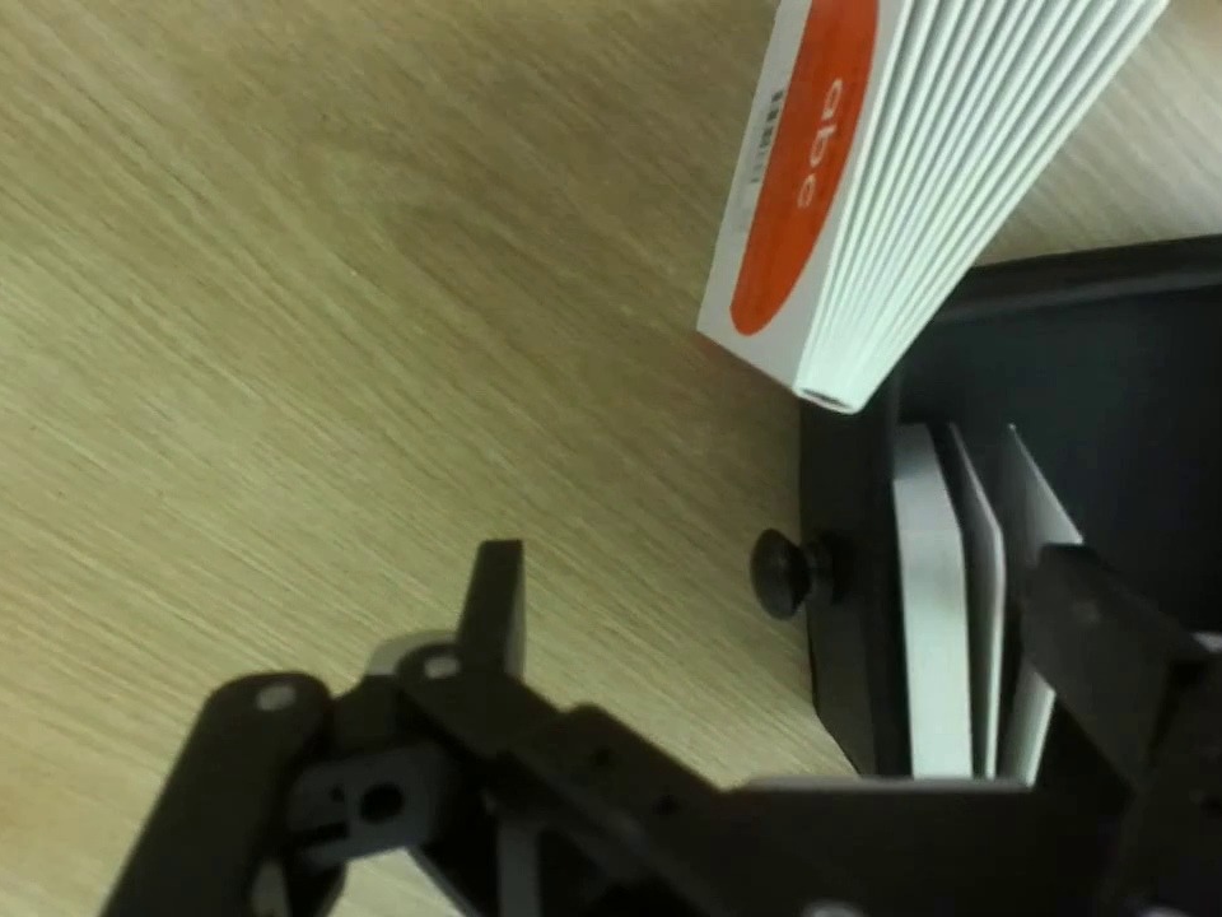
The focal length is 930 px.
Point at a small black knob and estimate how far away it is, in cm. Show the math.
Location: (787, 564)
Edges: (789, 539), (789, 618)
Span in pixels = 618 - 539 = 79 px
True span ≈ 2.1 cm
Depth = focal length × true span / span in pixels = 930 × 2.1 / 79 = 24.7 cm
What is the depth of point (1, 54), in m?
0.230
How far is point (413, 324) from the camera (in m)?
0.255
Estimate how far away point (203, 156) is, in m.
0.240
